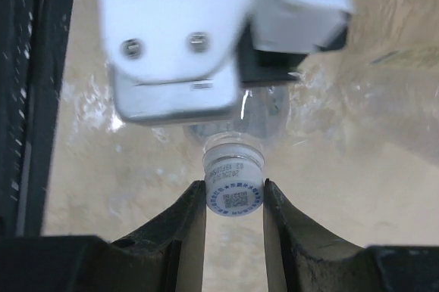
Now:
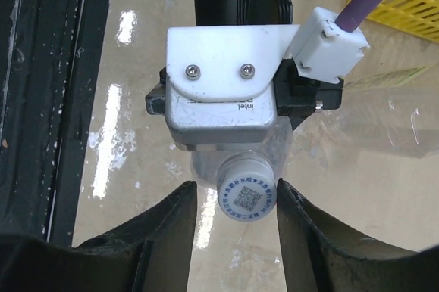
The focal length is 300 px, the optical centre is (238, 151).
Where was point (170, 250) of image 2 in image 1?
on the gripper
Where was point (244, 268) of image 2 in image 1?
[232, 249]
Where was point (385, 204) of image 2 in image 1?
[406, 201]
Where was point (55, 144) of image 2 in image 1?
[24, 93]
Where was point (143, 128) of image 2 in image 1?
hidden
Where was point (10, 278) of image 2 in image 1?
on the gripper
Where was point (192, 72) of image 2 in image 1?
moved
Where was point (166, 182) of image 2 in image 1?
[151, 149]
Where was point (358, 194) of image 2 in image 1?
[375, 186]
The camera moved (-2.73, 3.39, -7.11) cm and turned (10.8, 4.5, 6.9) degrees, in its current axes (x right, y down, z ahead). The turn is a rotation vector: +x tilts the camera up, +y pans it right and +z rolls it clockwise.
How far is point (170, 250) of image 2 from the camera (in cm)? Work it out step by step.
In image 1: it moves with the camera, so can't triangulate
Depth by eye ≈ 9.5 cm
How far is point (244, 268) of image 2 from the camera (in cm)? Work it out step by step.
In image 1: (232, 249)
Lens distortion: small
Without the rotation = (232, 249) rotated by (-10.8, -4.5, -6.9) degrees = (223, 318)
Shift in y = 318 − 268 = 50 px
Pixels from centre = 318 − 151 = 167 px
Depth = (focal length × move down − pixels from centre × move ahead) / shift = (300 × 3.39 − 167 × (-7.11)) / 50 = (1017 − (-1187.37)) / 50 = 2204.37 / 50 = 44.1 cm
